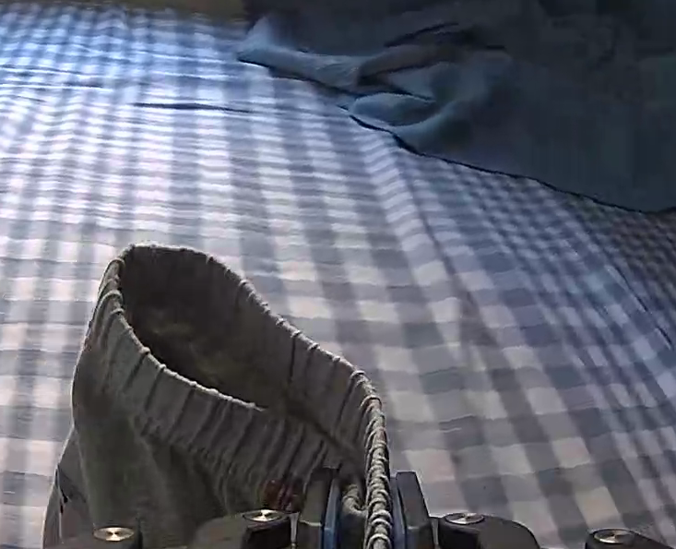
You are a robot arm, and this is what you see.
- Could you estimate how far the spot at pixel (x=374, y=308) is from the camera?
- 58.3 cm
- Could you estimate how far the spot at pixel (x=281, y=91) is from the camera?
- 90.2 cm
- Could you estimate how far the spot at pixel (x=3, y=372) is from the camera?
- 42.5 cm
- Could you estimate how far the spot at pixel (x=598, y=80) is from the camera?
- 110.7 cm
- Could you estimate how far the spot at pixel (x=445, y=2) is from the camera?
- 115.6 cm
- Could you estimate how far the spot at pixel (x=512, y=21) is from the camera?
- 111.5 cm
